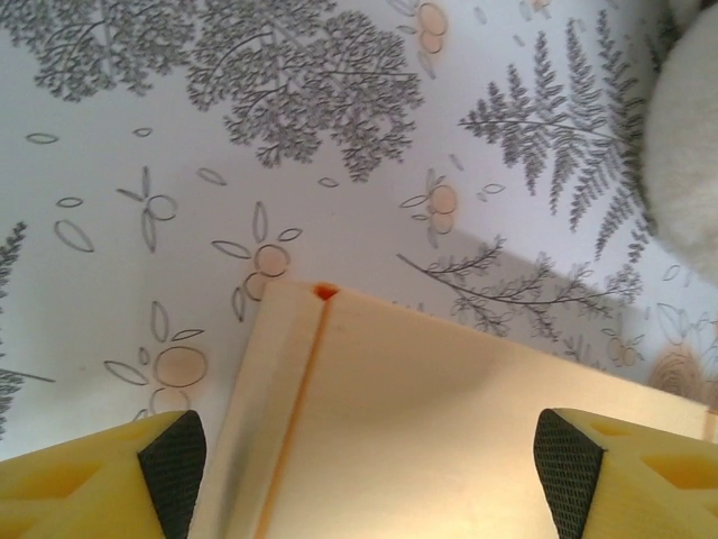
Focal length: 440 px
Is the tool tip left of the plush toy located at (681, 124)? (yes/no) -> yes
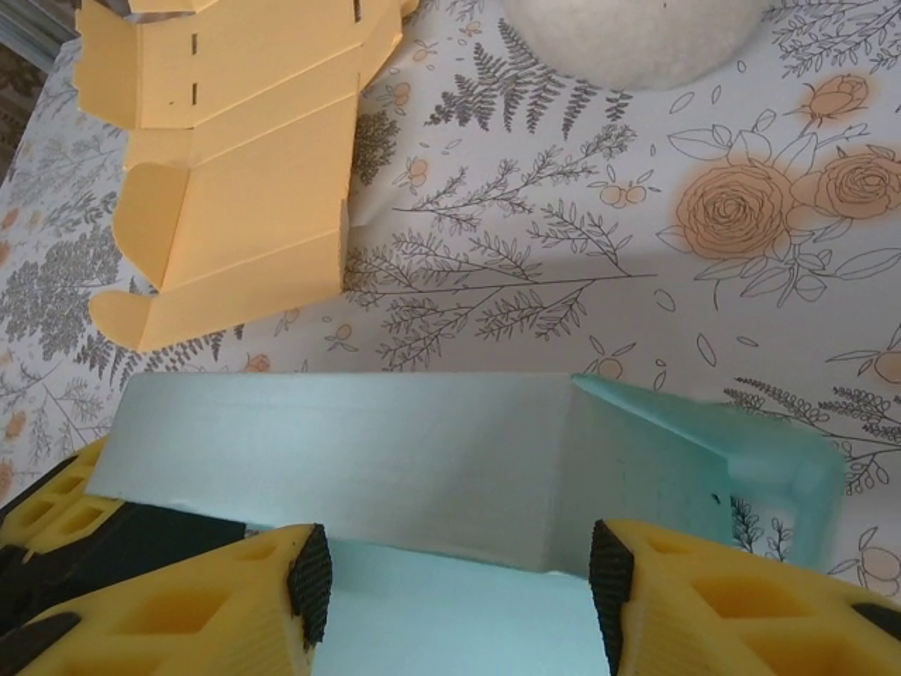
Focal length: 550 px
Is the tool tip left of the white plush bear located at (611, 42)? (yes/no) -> yes
